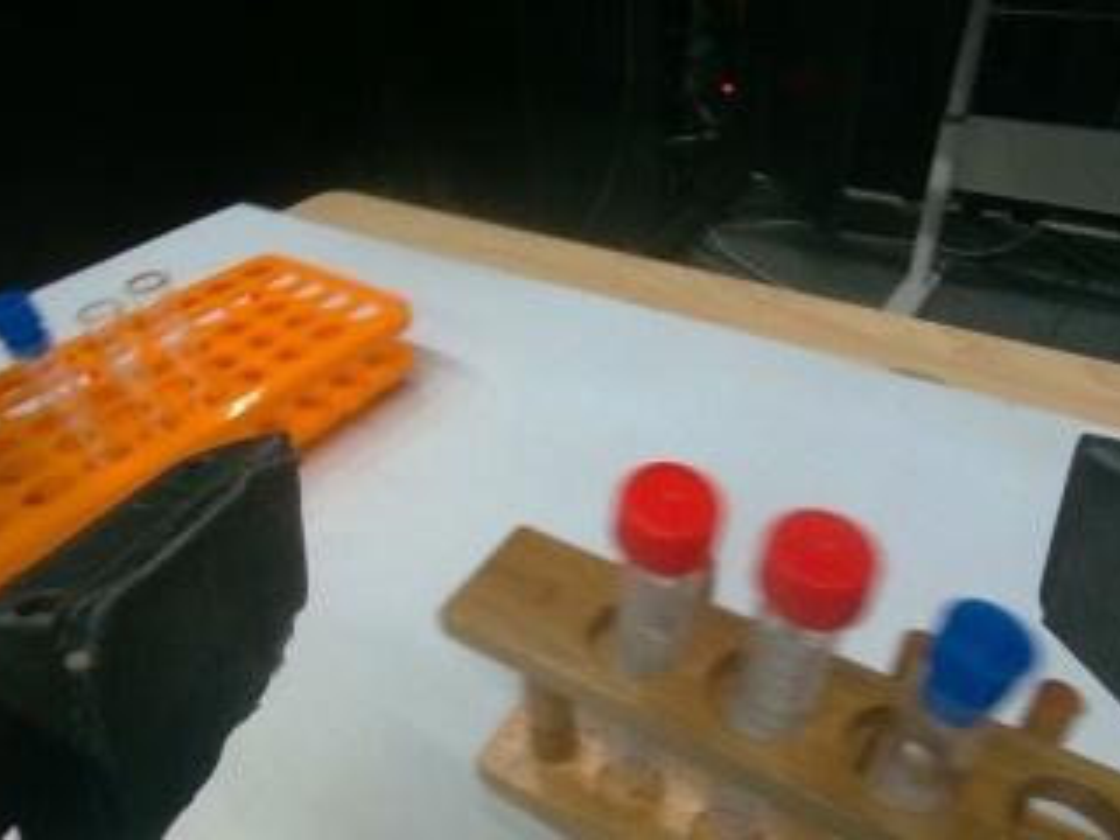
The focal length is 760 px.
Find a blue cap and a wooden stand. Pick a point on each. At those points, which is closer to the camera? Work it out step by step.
Blue cap: pixel (985, 645), depth ~ 12.6 cm
Wooden stand: pixel (530, 607), depth ~ 18.2 cm
Compare the depths: 12.6 < 18.2
Closer: blue cap
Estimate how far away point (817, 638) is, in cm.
13.5
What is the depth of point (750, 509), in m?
0.325
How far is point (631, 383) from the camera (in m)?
0.404
